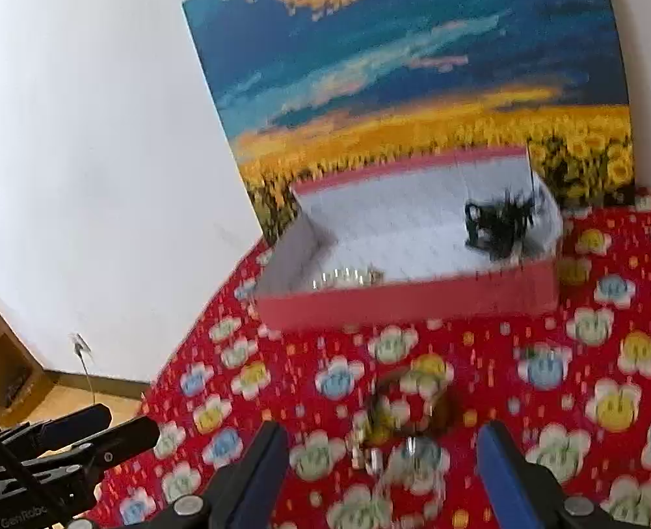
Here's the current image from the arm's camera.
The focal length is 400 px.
is pixel (281, 21) nearer to camera compared to pixel (462, 344)
no
is pixel (275, 135) nearer to camera compared to pixel (464, 110)
no
Q: distance between pixel (462, 344) and pixel (464, 110)? (Unit: inches) Roughly is fine. Answer in a sentence.
That's roughly 10 in.
In three-dimensional space, how far apart are pixel (275, 135) and pixel (476, 151)? (Unit: inches) Roughly is fine. Answer in a sentence.
My estimate is 10 in.
How far is pixel (281, 21) to pixel (240, 349)? (Unit: inches) Roughly is fine. Tell me briefly.
Roughly 15 in in a straight line.
Given 10 in, is pixel (240, 349) nearer the camera than that?
no
Tell me how far into the scene pixel (476, 151) sits, measured from the camera. (Unit: inches) Roughly is fine. Answer in a sentence.
I'd estimate 15 in.
